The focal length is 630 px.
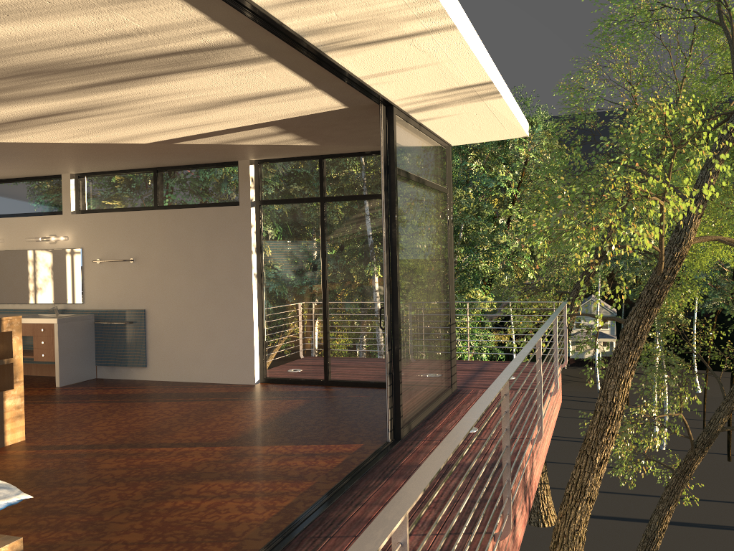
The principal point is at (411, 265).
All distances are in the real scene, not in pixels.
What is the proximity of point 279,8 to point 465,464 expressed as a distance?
9.54ft

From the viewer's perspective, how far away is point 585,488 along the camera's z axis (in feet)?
27.1

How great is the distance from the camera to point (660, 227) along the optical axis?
329 inches

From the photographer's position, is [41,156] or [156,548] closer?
[156,548]

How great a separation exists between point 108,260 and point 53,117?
395cm

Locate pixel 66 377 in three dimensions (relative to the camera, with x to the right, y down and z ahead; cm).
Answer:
(-390, 125, 717)

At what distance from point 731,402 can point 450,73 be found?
39.1 feet

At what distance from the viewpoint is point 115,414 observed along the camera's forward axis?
574 cm

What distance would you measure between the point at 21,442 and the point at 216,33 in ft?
12.2

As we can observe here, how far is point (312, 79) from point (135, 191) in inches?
176

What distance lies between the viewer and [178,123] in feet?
14.1

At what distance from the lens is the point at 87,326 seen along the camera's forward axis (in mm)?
7481

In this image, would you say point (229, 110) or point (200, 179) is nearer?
point (229, 110)

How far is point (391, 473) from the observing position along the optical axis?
3.96 metres

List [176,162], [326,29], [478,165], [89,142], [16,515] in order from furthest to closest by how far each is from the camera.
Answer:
1. [478,165]
2. [176,162]
3. [89,142]
4. [16,515]
5. [326,29]

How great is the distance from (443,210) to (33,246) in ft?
17.4

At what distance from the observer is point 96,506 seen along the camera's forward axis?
356cm

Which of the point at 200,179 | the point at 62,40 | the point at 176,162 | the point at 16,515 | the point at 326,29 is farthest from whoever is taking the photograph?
the point at 200,179

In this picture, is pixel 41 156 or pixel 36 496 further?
pixel 41 156

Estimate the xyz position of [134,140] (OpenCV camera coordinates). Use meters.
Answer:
(-1.97, -0.89, 4.51)

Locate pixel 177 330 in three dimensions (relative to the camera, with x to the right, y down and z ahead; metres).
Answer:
(-2.68, 0.74, 7.27)

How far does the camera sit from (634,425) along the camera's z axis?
12.4 m

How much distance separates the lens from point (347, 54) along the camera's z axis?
3.62 m
